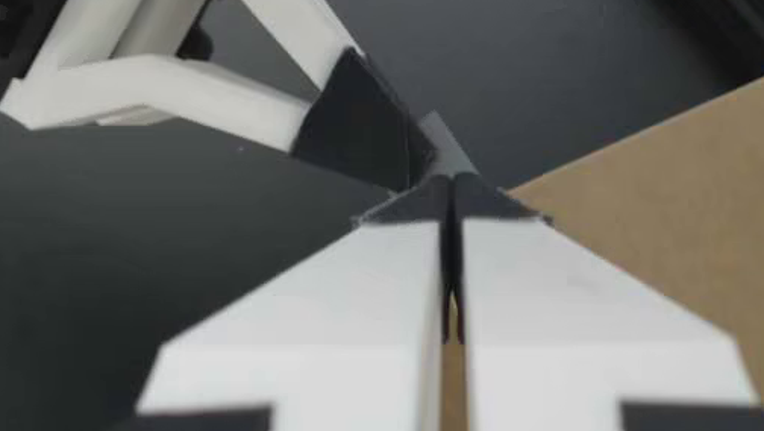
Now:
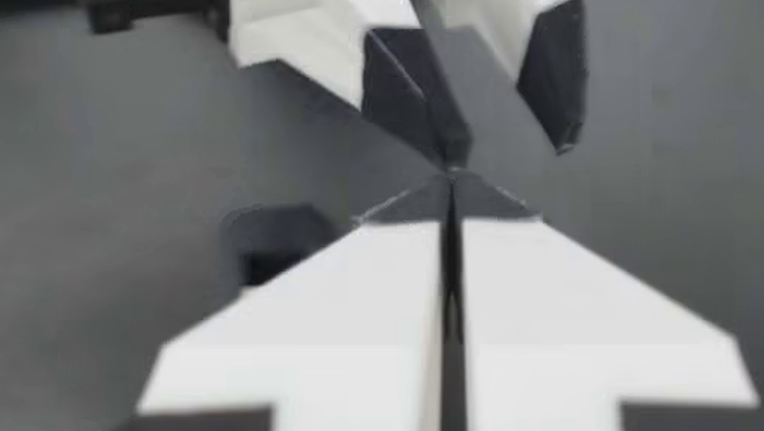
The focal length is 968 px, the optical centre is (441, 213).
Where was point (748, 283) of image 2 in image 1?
[231, 164]
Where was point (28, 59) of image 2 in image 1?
out of view
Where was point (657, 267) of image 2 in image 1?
[120, 172]
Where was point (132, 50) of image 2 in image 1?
out of view
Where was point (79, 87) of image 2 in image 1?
out of view
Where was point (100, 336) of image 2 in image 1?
out of view
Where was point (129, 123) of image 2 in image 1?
out of view
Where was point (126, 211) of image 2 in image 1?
out of view
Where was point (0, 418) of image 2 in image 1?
out of view
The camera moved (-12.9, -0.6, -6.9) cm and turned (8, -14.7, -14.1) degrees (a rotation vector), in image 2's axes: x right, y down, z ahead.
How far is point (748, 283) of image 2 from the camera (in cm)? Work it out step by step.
Match in image 1: (231, 164)
Lens distortion: small
Without the rotation = (231, 164) rotated by (-8, 14.7, 14.1) degrees = (482, 280)
Shift in x = 482 - 748 = -266 px
Pixels from centre = 482 - 441 = 41 px
Depth = (focal length * move right - pixels from centre * move ahead) / shift = (968 * (-12.9) - 41 * (-6.9)) / (-266) = (-12487.2 - (-282.9)) / (-266) = -12204.3 / (-266) = 45.9 cm
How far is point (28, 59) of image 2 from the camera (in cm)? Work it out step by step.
Match in image 1: out of view, so can't triangulate
Depth ~ 57.3 cm
